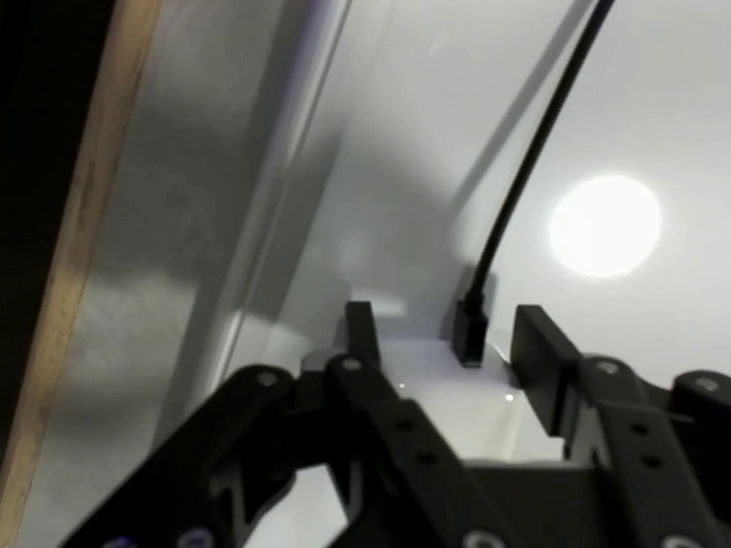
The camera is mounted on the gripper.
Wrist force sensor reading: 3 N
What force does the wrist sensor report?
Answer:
3 N
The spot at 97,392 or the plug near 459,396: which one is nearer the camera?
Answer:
the plug near 459,396
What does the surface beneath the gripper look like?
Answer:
A smooth, glossy white surface
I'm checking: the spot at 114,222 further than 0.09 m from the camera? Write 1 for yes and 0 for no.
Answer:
1
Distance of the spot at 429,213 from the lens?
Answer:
0.167 m
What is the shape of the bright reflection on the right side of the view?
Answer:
Roughly circular
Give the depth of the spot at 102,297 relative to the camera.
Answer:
0.179 m
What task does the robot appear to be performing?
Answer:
The gripper appears to be positioned to grasp the connector at the end of a black cable.
